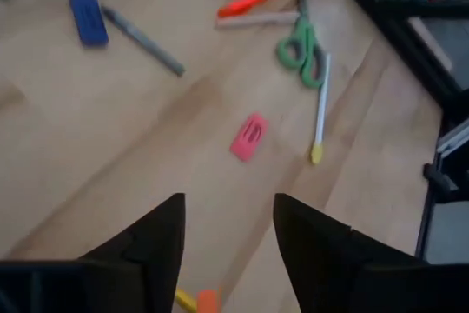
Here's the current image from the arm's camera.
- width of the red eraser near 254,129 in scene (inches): 0.9
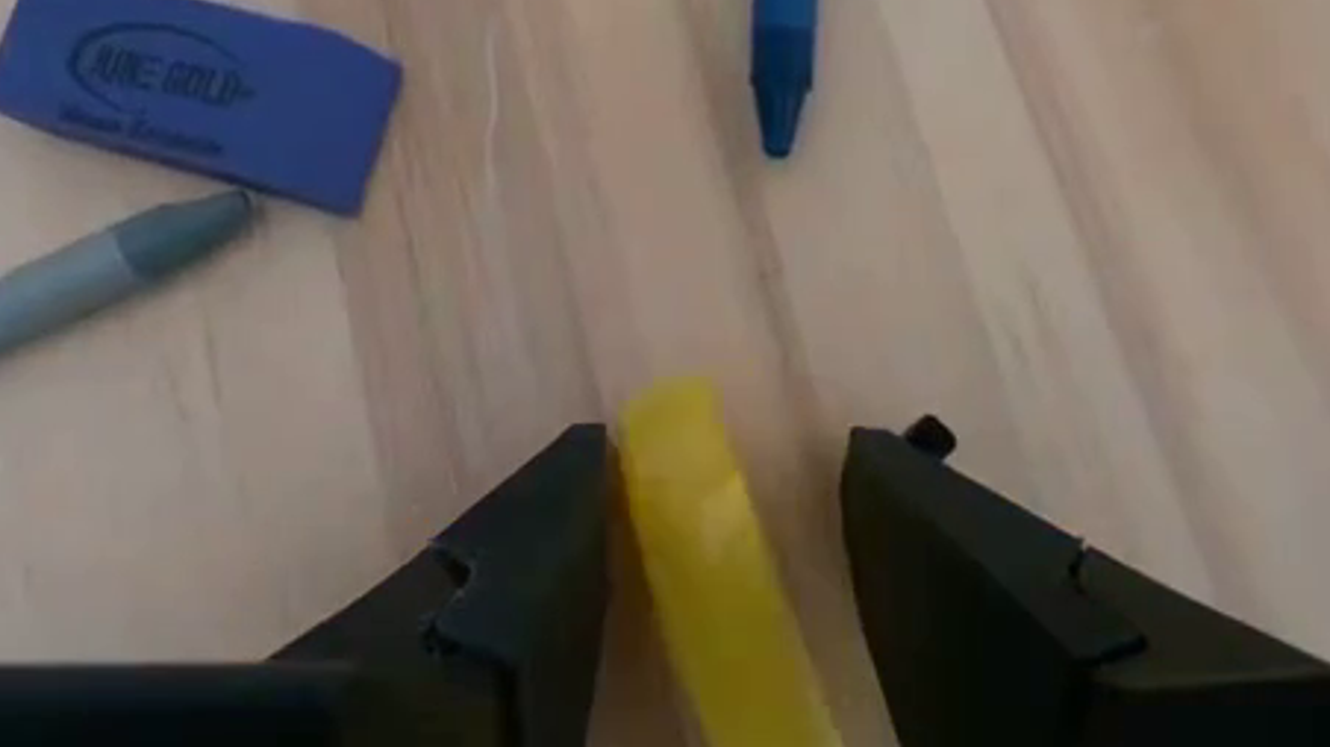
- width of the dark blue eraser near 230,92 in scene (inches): 0.8
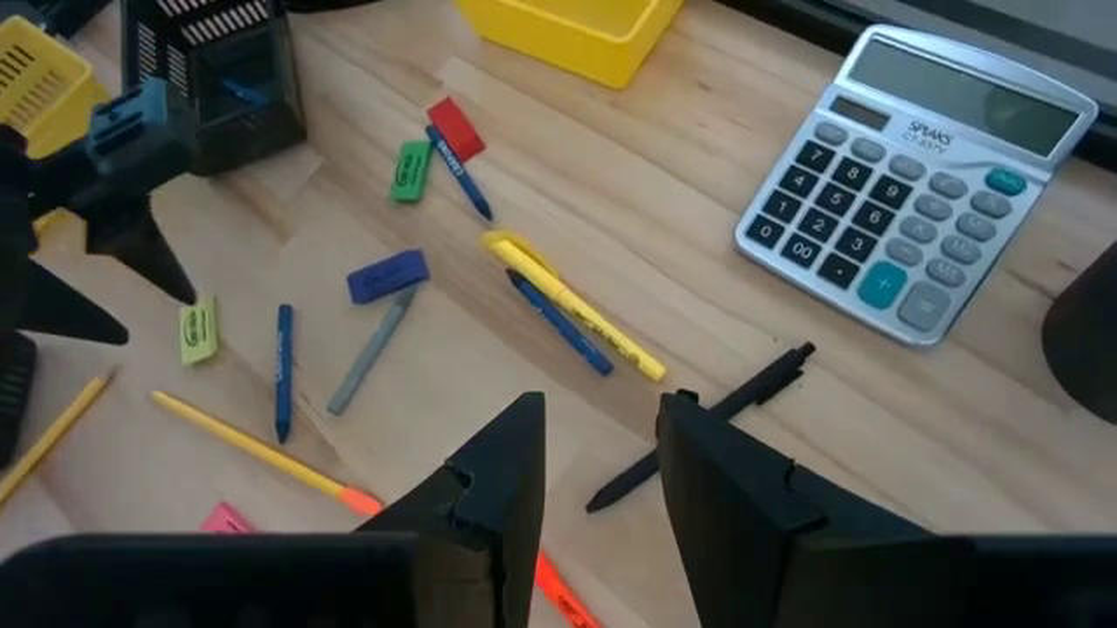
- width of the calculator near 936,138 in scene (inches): 4.7
